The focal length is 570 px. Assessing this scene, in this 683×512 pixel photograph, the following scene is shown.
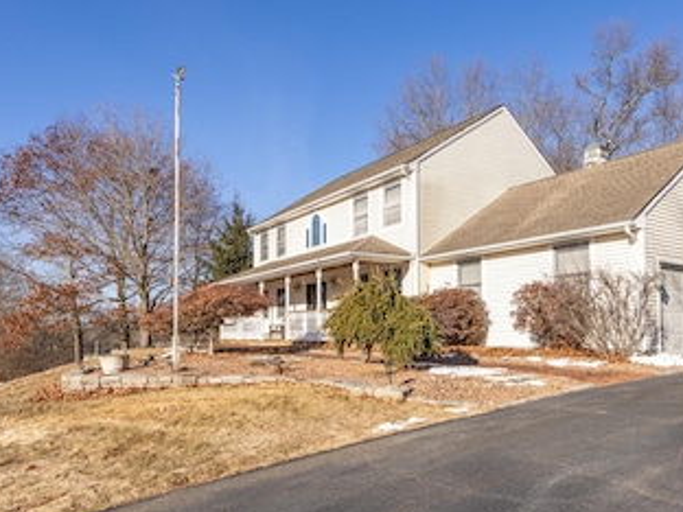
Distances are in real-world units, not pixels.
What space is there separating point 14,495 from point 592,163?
61.8 ft

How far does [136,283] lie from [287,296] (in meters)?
5.92

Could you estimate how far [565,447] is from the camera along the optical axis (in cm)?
510

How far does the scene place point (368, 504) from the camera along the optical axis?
159 inches

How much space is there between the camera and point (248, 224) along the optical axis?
34.4 metres

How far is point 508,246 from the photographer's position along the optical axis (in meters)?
15.5

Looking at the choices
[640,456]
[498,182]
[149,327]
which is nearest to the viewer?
[640,456]

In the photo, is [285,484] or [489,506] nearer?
[489,506]

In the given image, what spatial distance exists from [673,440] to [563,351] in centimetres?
850

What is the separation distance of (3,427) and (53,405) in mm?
1612

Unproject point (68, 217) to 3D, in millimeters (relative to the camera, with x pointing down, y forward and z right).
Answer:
(-1293, 22609, -9906)

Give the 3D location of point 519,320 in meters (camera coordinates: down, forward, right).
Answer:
(1.70, 14.42, 4.69)

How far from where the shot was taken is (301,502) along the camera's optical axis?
13.9 ft

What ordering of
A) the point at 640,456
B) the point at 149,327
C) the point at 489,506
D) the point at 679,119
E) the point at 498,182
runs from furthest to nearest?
the point at 679,119 → the point at 498,182 → the point at 149,327 → the point at 640,456 → the point at 489,506

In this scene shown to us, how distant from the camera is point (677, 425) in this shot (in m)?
5.64

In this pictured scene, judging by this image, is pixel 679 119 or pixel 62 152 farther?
pixel 679 119

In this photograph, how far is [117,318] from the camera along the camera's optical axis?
20.5 m

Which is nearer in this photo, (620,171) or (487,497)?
(487,497)

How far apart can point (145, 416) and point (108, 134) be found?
18.1 metres

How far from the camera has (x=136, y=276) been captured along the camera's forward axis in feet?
75.5

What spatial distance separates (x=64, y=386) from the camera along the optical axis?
11276 millimetres

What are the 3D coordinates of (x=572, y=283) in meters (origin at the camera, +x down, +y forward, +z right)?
(0.67, 13.17, 5.55)

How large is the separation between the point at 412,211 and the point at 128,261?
1156 centimetres
